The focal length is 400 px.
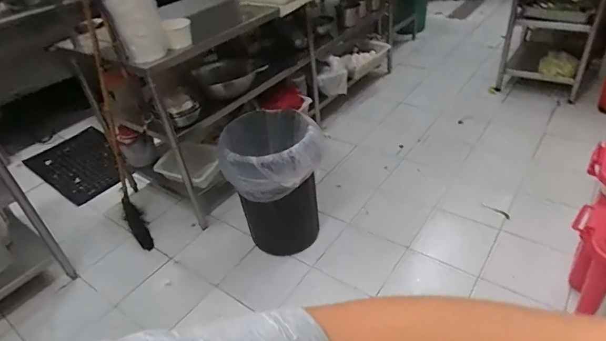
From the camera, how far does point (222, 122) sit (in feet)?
7.206

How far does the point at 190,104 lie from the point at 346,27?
1444mm

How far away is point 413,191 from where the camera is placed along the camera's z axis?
2.150 metres

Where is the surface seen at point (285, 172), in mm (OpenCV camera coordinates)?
(-68, 7, 1585)

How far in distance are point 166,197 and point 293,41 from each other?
1.261 m

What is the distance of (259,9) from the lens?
211.8 centimetres

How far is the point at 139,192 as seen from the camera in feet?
8.337

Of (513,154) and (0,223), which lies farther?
(513,154)

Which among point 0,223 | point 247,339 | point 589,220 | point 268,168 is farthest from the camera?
point 0,223

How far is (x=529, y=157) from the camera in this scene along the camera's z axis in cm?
224.4

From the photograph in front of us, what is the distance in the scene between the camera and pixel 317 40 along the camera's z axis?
8.631ft

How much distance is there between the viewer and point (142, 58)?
5.340 feet

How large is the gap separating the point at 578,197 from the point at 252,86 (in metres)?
1.689

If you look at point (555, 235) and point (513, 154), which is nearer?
point (555, 235)

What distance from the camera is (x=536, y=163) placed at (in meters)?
2.174

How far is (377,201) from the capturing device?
213.5cm

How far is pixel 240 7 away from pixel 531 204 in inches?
69.21

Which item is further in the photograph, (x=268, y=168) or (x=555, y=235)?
(x=555, y=235)

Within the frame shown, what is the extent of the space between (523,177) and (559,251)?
18.54 inches

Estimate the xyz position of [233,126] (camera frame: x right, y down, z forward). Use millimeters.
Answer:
(-288, -185, 1651)

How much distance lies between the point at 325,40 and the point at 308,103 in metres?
0.523

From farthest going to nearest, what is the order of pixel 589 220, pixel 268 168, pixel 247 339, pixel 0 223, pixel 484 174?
pixel 484 174 → pixel 0 223 → pixel 268 168 → pixel 589 220 → pixel 247 339

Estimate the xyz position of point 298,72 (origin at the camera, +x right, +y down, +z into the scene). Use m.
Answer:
(-0.033, -0.656, 2.650)
